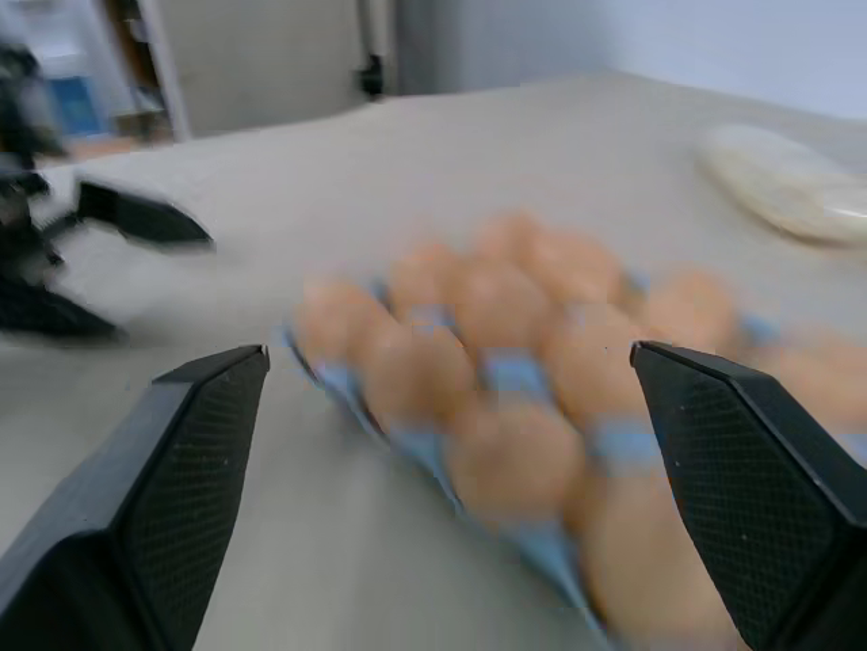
What's the smooth tan-orange egg at (516, 457)'s width, in centimetres? Roughly is fine.
Answer: 4
